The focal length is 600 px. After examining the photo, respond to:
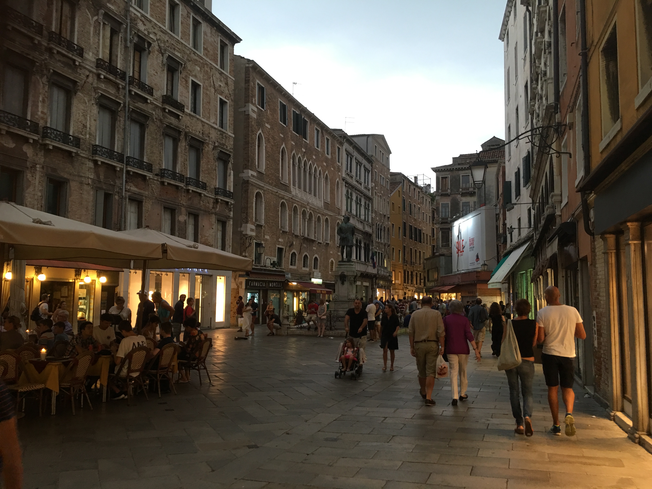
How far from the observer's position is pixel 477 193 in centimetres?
4791

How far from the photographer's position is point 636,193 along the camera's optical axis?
6168 mm

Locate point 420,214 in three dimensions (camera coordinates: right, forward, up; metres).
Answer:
(11.81, 74.50, 3.71)

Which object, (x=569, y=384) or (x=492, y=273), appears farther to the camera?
(x=492, y=273)

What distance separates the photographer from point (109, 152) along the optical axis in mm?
21891

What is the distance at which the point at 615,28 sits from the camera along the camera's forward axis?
296 inches

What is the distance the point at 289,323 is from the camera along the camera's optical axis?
30.7 m

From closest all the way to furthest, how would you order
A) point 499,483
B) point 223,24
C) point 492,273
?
point 499,483
point 223,24
point 492,273

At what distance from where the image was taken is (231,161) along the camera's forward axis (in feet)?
102

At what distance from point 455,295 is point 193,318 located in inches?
2082

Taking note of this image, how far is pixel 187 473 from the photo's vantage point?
5.46 m

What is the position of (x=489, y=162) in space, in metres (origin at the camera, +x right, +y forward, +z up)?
(11.83, 43.19, 5.92)

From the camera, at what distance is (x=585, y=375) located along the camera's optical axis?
33.9 feet

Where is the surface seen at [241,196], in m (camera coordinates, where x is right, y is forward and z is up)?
(-4.56, 32.19, 2.60)

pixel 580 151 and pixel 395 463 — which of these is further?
pixel 580 151

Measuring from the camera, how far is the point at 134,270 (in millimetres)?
21047

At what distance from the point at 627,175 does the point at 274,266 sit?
2881 centimetres

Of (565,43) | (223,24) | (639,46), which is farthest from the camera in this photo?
(223,24)

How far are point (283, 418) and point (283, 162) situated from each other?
97.3ft

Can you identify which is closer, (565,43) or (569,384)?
(569,384)

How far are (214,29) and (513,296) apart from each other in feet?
66.3

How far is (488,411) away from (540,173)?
12218 millimetres

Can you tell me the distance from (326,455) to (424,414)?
2.55 metres
